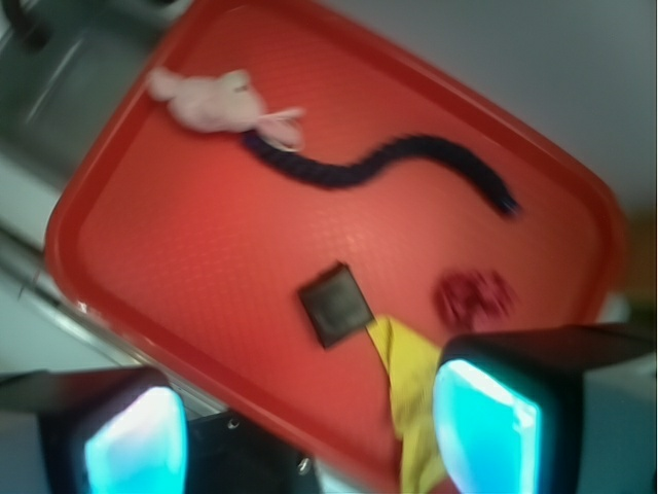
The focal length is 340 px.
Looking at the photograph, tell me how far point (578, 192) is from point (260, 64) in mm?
279

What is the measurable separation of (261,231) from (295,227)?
0.98 inches

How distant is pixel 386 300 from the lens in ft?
0.819

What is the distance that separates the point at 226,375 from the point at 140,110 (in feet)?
0.662

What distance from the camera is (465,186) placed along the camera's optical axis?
0.261 metres

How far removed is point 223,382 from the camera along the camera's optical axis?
0.231 meters

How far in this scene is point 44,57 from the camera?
9.79 inches

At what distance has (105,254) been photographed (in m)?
0.240

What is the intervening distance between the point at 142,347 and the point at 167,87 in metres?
0.180

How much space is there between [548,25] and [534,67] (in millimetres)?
52

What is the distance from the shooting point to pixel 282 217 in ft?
0.818

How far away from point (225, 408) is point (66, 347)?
12.3 centimetres

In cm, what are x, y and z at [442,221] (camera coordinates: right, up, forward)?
(9.9, 2.3, 25.7)

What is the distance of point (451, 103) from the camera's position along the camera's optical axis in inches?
10.29

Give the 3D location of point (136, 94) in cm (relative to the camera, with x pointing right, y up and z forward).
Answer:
(-12.9, 11.5, 23.9)

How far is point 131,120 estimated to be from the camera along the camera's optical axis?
0.791ft

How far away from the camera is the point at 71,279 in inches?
9.10

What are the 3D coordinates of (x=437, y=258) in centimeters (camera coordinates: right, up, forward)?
(9.4, -0.5, 25.5)
